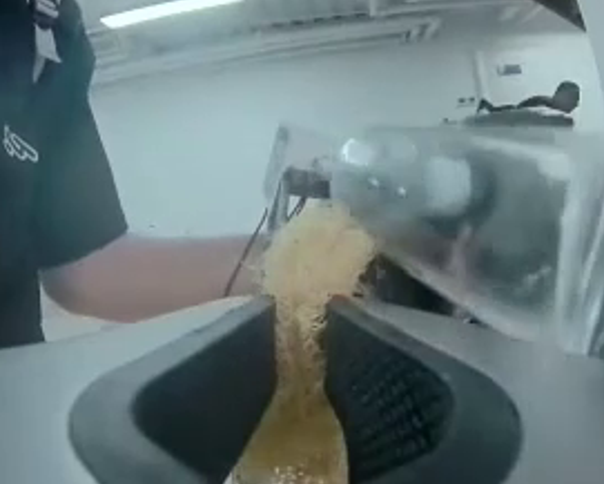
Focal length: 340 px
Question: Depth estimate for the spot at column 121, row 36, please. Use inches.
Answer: 111.8 inches

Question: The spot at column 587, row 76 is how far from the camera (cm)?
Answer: 264.6 centimetres

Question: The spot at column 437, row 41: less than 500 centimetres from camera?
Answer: Yes

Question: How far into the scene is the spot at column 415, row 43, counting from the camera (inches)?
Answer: 115.4 inches

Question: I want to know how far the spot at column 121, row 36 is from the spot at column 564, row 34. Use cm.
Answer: 489.9 centimetres

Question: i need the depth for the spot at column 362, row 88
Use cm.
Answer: 311.7 centimetres

